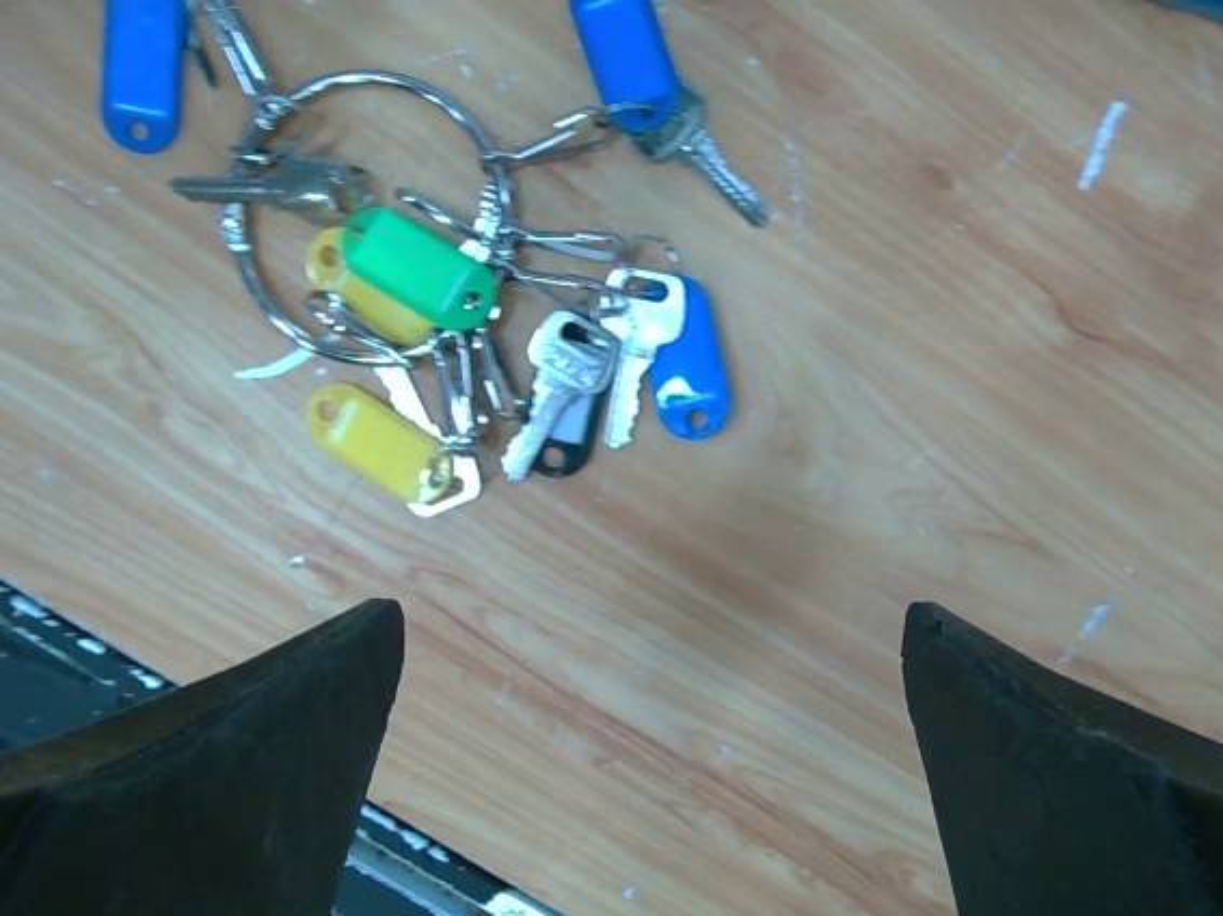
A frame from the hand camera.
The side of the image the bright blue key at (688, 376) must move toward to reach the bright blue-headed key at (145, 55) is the left.
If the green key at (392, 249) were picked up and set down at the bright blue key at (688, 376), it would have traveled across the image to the right.
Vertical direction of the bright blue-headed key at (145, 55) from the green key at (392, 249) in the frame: up
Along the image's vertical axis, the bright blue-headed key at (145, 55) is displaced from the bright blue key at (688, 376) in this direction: up.
